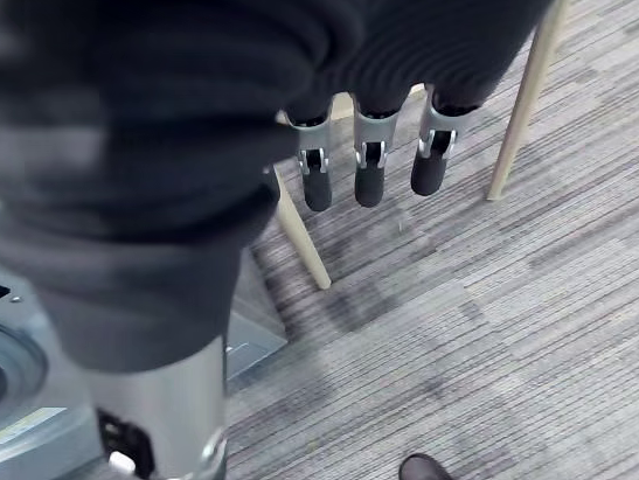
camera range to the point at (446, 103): 117 millimeters
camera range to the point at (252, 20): 49 millimeters
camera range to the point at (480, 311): 553 millimeters
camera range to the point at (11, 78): 43 millimeters
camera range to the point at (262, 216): 64 millimeters
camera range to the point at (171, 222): 54 millimeters
